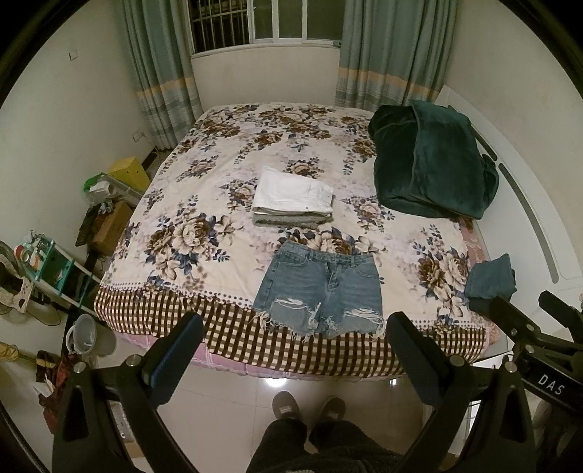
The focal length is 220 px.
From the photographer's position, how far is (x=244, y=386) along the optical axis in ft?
3.302

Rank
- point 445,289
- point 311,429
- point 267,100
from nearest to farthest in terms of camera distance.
point 445,289 → point 311,429 → point 267,100

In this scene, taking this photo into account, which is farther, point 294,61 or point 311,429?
point 294,61

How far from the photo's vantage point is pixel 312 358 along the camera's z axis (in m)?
0.655

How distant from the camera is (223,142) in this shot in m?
1.241

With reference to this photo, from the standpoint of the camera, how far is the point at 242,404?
0.950 meters

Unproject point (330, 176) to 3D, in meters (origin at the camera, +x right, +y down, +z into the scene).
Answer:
(0.195, -0.363, 1.077)

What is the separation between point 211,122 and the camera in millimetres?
1415

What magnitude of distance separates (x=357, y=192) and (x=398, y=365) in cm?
78.6

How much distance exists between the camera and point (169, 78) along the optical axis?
1332 mm

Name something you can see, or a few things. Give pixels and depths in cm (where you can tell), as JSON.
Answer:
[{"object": "dark green blanket", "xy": [433, 160], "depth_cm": 82.3}, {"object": "floral bed", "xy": [204, 225], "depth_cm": 90.9}, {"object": "shelf", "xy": [47, 261]}]

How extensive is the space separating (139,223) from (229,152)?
0.645 metres

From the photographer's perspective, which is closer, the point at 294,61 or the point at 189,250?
the point at 189,250

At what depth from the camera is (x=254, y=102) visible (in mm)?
1704

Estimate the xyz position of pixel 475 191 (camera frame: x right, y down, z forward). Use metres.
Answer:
(0.878, -0.274, 0.772)

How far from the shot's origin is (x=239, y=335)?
680 millimetres

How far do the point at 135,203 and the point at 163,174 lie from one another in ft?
2.200

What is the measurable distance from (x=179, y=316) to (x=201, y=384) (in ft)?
1.935
